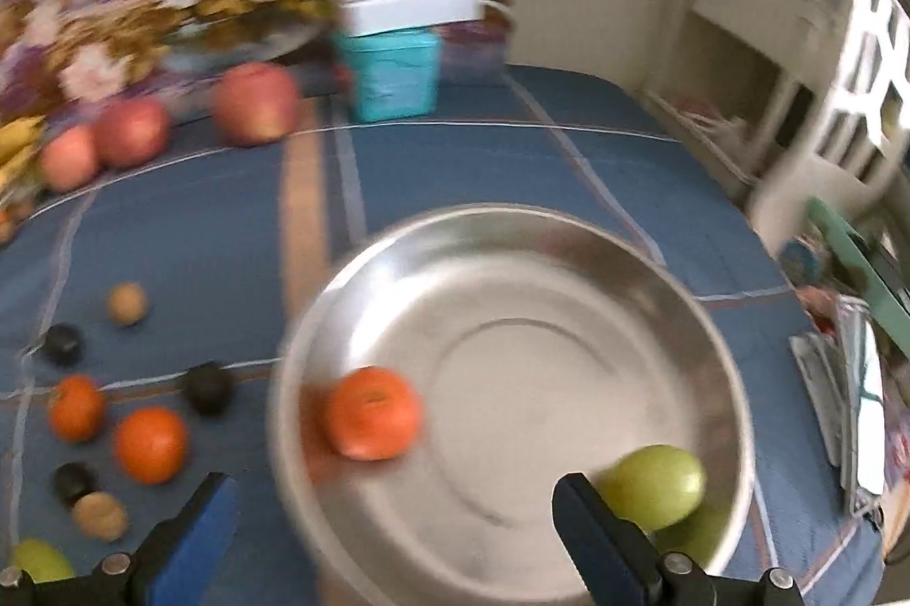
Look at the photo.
> Looking through the camera, which side of the orange tangerine at column 372, row 414 does the green fruit at column 660, row 485 not sit on, right or left?
a) right b) left
b)
> Would a gripper starting at the left edge of the image have less or more risk of hitting the green fruit at column 660, row 485 than one at the right edge?
a) less b) more
a)
